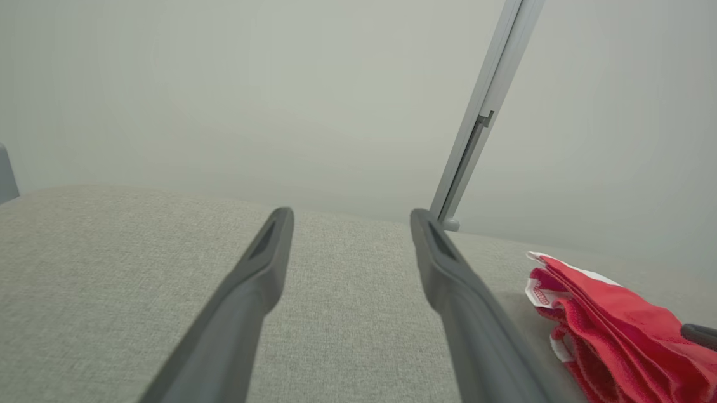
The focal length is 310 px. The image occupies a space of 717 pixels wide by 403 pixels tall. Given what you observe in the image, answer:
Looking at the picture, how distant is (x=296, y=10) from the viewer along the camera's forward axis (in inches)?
21.82

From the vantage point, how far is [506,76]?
61.2cm

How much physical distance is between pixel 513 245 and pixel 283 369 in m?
0.369

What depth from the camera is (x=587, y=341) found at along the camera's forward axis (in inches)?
8.46

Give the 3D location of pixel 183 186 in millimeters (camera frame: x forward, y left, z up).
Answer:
(714, 403, 36)

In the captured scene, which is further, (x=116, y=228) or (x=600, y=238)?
(x=600, y=238)

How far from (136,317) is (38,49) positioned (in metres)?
0.701

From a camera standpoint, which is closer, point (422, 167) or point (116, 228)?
point (116, 228)

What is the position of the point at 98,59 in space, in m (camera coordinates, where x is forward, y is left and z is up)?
(0.587, 0.510, 0.279)

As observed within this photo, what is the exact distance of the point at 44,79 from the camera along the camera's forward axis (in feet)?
1.974

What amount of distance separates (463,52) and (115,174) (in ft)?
2.630

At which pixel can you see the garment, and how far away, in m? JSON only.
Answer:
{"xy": [617, 332], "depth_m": 0.212}

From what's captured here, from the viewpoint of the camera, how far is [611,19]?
22.07 inches

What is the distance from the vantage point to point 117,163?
68.8 cm

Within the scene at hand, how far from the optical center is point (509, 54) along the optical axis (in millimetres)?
593

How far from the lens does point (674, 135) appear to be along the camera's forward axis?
2.187ft

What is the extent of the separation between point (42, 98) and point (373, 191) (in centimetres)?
73.2

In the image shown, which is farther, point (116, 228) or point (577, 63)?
point (577, 63)
